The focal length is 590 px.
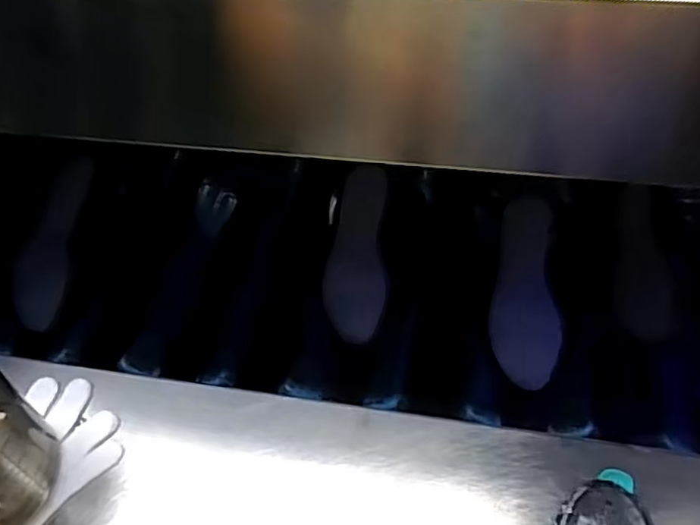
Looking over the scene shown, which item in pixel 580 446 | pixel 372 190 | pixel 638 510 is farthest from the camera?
pixel 372 190

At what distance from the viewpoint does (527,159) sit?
27.85 inches

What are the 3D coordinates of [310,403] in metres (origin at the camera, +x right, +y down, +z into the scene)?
(-0.039, 0.139, 0.575)

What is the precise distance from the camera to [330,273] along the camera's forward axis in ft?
2.33

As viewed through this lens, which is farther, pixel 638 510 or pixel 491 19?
pixel 491 19

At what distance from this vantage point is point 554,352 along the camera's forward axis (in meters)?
0.64

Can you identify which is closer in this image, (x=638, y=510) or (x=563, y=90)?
(x=638, y=510)

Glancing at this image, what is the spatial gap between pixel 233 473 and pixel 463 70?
51.8cm

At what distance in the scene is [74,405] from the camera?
0.59m

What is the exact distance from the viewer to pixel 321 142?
30.85 inches

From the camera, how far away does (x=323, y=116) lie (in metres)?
0.77

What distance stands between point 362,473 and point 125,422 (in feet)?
0.78

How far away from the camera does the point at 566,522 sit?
480 mm

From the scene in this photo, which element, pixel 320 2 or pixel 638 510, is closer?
pixel 638 510

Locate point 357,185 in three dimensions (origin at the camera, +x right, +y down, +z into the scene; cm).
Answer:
(0.9, -9.6, 73.4)

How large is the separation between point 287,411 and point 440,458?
15.1 cm

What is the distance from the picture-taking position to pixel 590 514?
1.605ft

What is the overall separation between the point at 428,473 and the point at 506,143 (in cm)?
39.8

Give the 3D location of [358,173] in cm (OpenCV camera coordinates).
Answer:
(1.0, -11.2, 73.6)

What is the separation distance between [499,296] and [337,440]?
0.25 meters

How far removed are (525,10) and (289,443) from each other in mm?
524

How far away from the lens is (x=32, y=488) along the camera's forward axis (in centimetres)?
49.5

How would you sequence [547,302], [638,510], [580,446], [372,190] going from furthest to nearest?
[372,190] > [547,302] > [580,446] > [638,510]
